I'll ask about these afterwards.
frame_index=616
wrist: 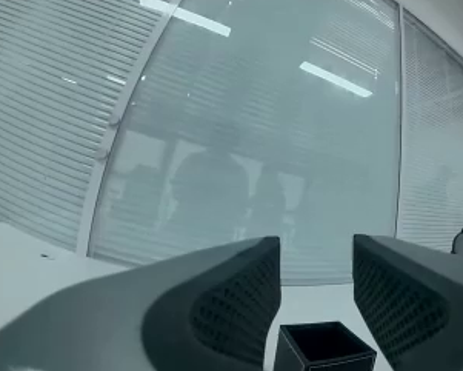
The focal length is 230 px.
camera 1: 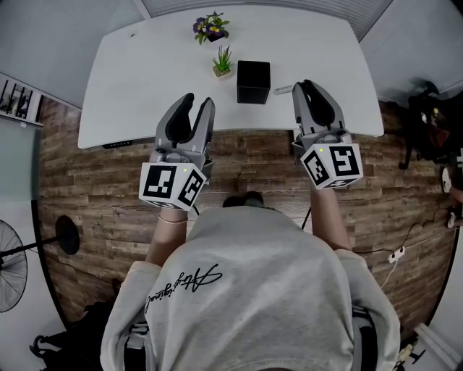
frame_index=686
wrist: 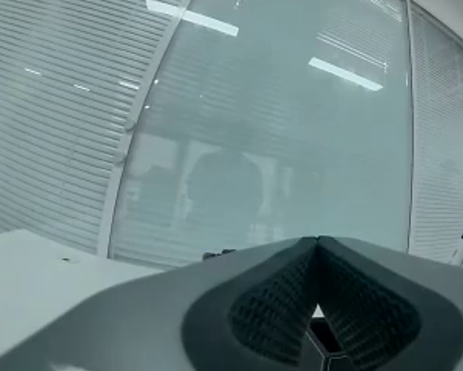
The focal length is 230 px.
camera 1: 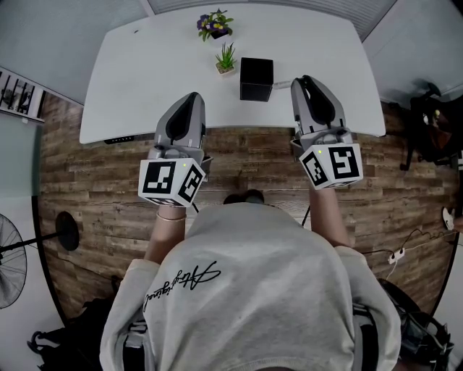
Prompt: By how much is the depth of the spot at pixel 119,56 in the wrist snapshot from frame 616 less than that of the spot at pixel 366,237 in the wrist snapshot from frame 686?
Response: 127 millimeters

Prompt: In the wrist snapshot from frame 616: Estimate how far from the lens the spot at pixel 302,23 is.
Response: ~760 millimeters

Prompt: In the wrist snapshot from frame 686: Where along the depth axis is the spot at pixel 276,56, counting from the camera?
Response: ~736 millimeters

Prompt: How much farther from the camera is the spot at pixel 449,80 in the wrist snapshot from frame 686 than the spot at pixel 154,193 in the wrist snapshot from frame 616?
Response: 153 millimeters

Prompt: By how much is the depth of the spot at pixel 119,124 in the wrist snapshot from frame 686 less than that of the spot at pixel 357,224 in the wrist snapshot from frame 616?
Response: 123 millimeters

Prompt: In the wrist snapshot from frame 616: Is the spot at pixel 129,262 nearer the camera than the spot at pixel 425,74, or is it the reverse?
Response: the spot at pixel 129,262

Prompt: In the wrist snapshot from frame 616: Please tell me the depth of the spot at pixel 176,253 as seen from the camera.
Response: ~714 millimeters

